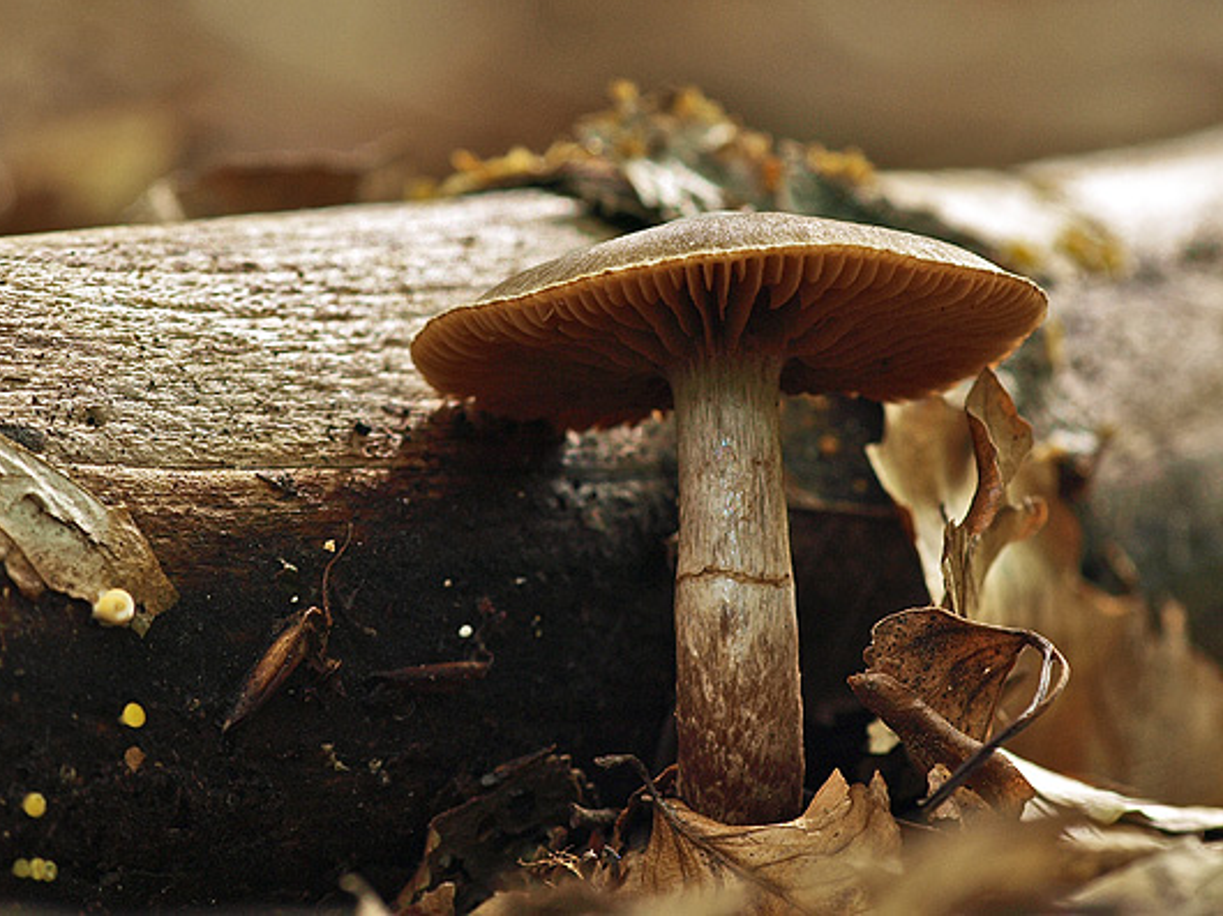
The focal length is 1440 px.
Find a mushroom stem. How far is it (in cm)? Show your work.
Location: (734, 598)
Edge pixels: (725, 358), (744, 820)
Size in pixels = √((744 − 725)² + (820 − 358)²) = 462 px
Actual size ≈ 4.6 cm
Distance from the camera = focal length × actual size / size in pixels = 1440 × 4.6 / 462 = 14.3 cm
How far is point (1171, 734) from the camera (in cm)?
18.4
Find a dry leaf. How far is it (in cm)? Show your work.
Location: (956, 478)
Edge pixels: (968, 614), (974, 379)
Size in pixels = √((974 − 968)² + (614 − 379)²) = 235 px
Actual size ≈ 2.5 cm
Distance from the camera = focal length × actual size / size in pixels = 1440 × 2.5 / 235 = 15.3 cm
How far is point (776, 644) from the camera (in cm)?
14.2
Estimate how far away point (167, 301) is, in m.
0.153
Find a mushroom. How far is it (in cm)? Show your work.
Location: (728, 421)
Edge pixels: (704, 813), (741, 213)
Size in pixels = √((741 − 704)² + (813 − 213)²) = 601 px
Actual size ≈ 5.9 cm
Distance from the camera = focal length × actual size / size in pixels = 1440 × 5.9 / 601 = 14.1 cm
